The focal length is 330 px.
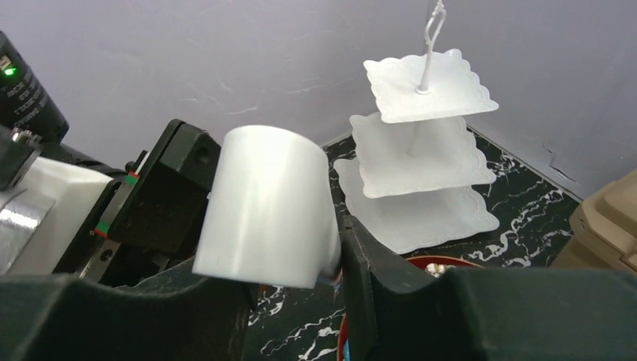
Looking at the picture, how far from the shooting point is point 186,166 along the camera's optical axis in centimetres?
14.6

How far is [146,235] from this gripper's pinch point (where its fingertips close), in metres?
0.07

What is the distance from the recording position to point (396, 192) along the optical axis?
18.89 inches

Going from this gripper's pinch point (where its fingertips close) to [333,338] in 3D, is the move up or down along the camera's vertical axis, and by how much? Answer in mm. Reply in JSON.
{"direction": "down", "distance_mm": 218}

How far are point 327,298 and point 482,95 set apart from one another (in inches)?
14.93

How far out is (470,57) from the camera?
0.71 m

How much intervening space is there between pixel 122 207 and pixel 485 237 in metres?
0.58

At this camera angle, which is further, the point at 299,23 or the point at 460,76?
the point at 299,23

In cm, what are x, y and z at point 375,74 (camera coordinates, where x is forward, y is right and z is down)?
(46.6, 8.1, -15.6)

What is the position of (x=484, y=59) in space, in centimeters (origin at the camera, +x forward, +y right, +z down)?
(68.1, 34.8, -26.3)

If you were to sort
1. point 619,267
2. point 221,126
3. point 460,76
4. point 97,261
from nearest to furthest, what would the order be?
point 97,261
point 619,267
point 460,76
point 221,126

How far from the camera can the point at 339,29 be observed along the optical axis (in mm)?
651

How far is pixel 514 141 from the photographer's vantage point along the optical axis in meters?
0.69

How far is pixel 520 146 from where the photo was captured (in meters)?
0.69

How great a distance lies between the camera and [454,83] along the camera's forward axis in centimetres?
44.4

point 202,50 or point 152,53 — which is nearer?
point 152,53

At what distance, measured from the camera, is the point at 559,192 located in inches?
24.26

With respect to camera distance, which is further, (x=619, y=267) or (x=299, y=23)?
(x=299, y=23)

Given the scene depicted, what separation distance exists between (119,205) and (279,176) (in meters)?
0.09

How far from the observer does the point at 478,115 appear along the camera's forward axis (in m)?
0.75

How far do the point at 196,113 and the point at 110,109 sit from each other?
138mm

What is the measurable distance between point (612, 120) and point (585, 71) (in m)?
0.09

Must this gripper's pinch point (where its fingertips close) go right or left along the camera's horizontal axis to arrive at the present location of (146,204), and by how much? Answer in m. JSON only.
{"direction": "left", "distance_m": 0.071}

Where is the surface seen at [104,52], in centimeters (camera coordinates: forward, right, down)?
(47.6, -31.7, -19.4)

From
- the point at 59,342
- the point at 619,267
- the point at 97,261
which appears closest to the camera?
the point at 59,342

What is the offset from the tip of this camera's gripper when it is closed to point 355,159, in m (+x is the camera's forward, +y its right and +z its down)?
(0.551, 0.086, -0.069)

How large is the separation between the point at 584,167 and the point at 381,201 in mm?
378
